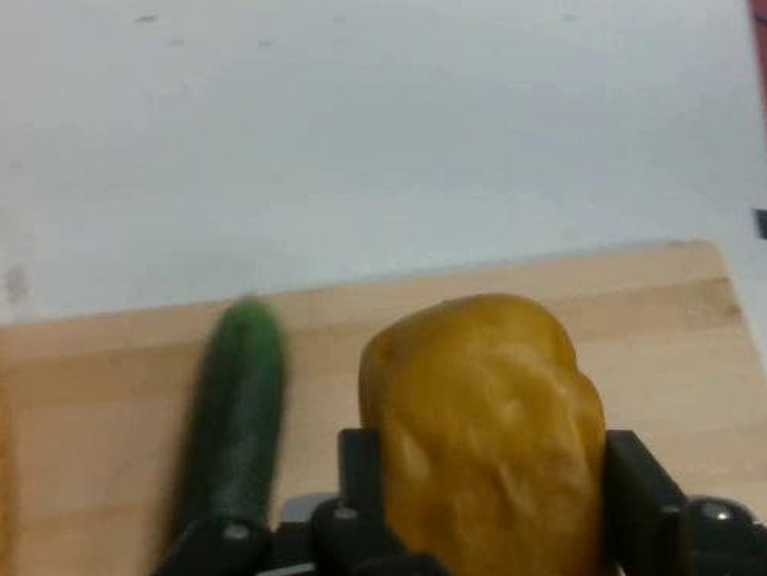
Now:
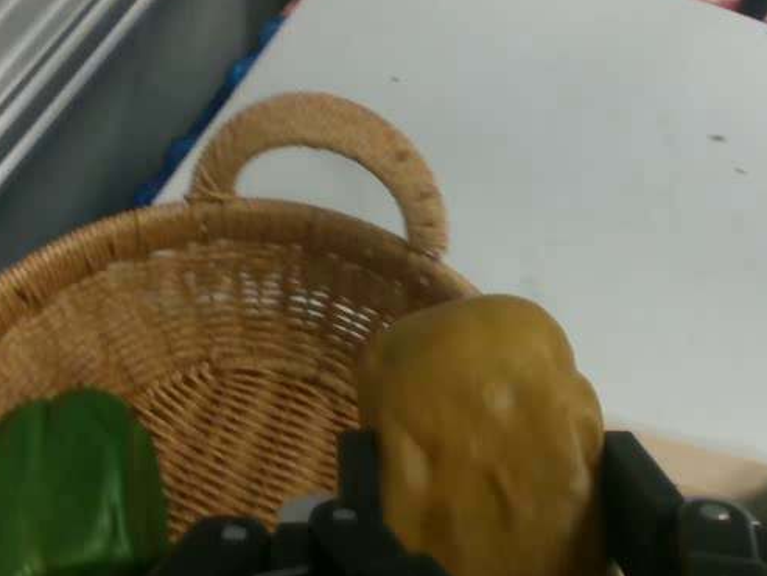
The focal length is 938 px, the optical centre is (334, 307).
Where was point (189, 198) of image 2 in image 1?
out of view
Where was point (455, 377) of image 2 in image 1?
moved
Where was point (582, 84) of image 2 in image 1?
[13, 15]
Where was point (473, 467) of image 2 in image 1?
moved
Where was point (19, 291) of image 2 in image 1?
out of view
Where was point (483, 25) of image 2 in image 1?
out of view
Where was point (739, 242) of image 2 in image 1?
[188, 117]
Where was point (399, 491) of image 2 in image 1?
moved
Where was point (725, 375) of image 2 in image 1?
[196, 243]
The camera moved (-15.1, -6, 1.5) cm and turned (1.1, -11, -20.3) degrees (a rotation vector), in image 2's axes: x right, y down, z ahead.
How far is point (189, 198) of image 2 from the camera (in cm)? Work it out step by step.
Same point in image 1: out of view, so can't triangulate
Estimated depth ~ 40.3 cm
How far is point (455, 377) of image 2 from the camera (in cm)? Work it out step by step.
Same point in image 1: it moved, so can't triangulate
Estimated depth ~ 16.8 cm
